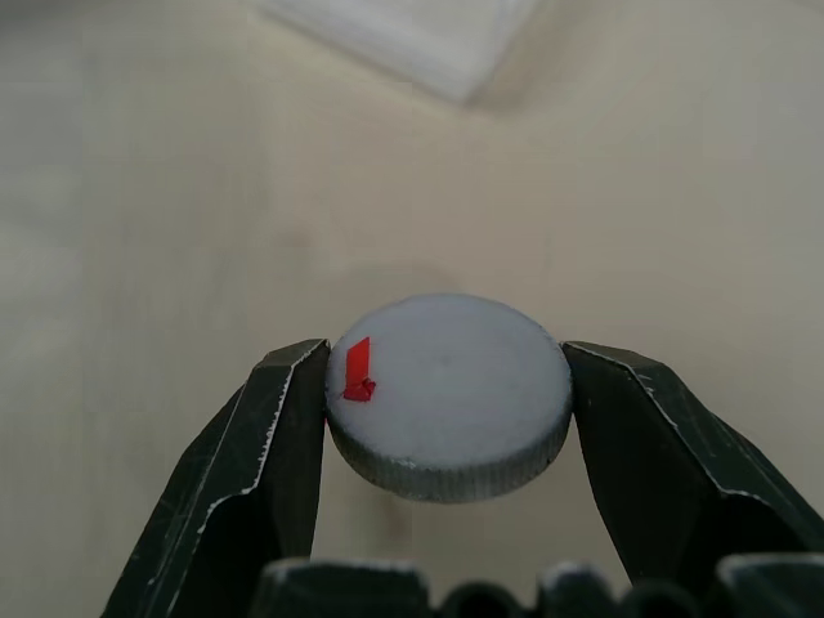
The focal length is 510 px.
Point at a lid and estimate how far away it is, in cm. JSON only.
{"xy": [449, 393], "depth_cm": 8.4}
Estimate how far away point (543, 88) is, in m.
0.194
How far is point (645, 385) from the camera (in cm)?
7.0
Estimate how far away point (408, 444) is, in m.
0.078
